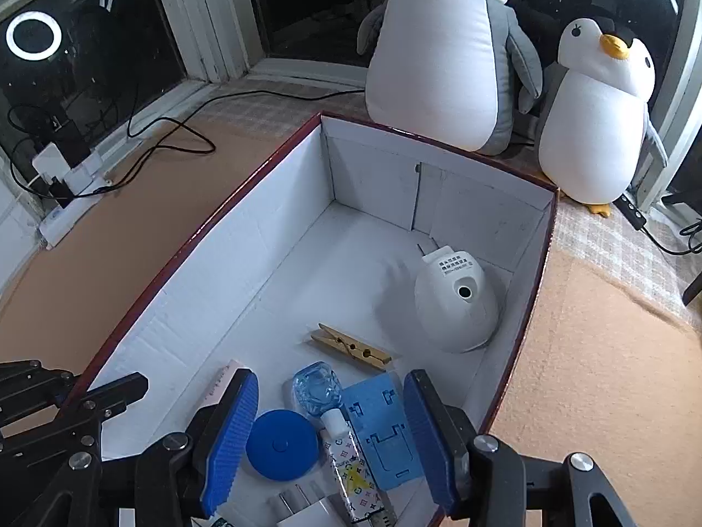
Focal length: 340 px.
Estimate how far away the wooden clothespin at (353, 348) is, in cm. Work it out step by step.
True size ≈ 6.2 cm
Edges: (314, 330), (388, 364)
Size in the image = √((388 - 314)² + (364 - 330)²) = 81 px
Depth = focal length × true size / size in the image = 340 × 6.2 / 81 = 26.0 cm
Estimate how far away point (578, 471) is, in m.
0.058
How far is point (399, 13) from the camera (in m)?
0.249
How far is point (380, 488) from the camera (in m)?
0.189
